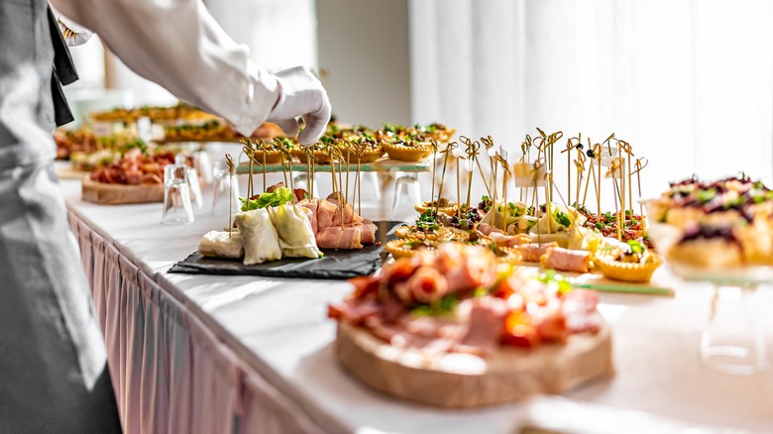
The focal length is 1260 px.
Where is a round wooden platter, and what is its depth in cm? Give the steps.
Pixel: (474, 370)
Edges: (345, 368), (612, 368)
Apparent span = 612 - 345 = 267 px
True span ≈ 27.0 cm
Distance = focal length · true span / apparent span = 1260 · 27.0 / 267 = 127.4 cm
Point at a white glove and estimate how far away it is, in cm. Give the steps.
Pixel: (301, 104)
Edges: (292, 67), (310, 144)
Apparent span = √((310 - 292)² + (144 - 67)²) = 79 px
True span ≈ 11.1 cm
Distance = focal length · true span / apparent span = 1260 · 11.1 / 79 = 177.0 cm
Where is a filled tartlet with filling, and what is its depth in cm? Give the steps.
Pixel: (708, 248)
Edges: (671, 248), (742, 248)
Apparent span = 742 - 671 = 71 px
True span ≈ 7.4 cm
Distance = focal length · true span / apparent span = 1260 · 7.4 / 71 = 131.3 cm
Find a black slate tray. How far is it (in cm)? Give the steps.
Pixel: (300, 265)
Edges: (169, 271), (380, 255)
Apparent span = √((380 - 169)² + (271 - 255)²) = 212 px
True span ≈ 30.0 cm
Distance = focal length · true span / apparent span = 1260 · 30.0 / 212 = 178.3 cm
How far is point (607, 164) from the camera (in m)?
1.866
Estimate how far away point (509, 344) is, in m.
1.293
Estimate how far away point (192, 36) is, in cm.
157.9
